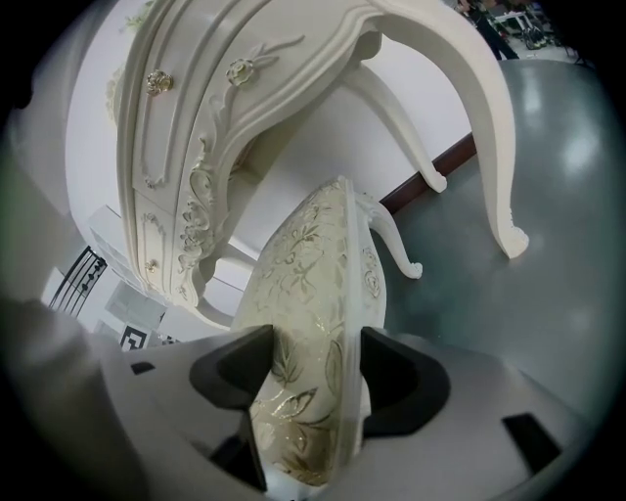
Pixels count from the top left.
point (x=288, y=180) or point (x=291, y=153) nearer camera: point (x=291, y=153)
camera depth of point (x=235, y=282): 1.25 m
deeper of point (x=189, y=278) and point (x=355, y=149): point (x=355, y=149)
